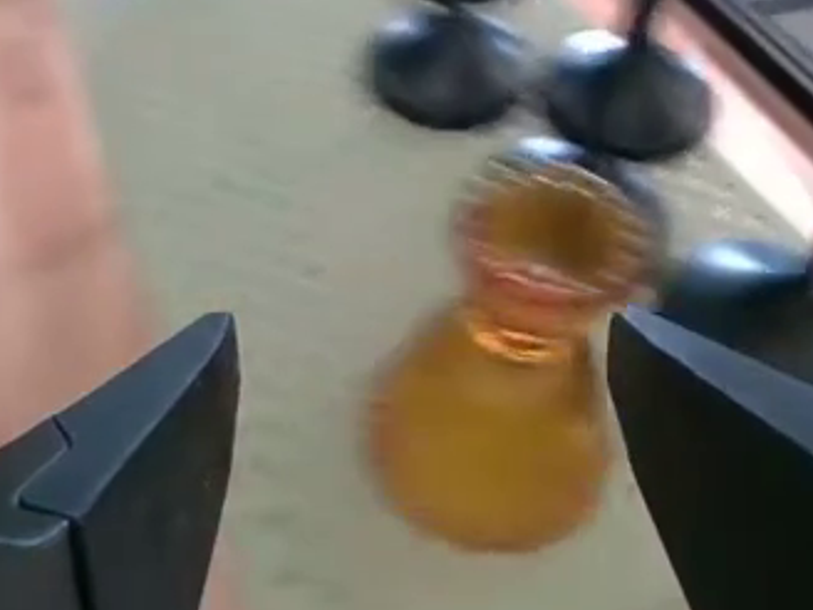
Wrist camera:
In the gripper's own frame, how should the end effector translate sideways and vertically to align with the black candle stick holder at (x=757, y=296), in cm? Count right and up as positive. 10.4, -4.8
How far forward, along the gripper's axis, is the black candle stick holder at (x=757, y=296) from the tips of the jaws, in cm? 11.7
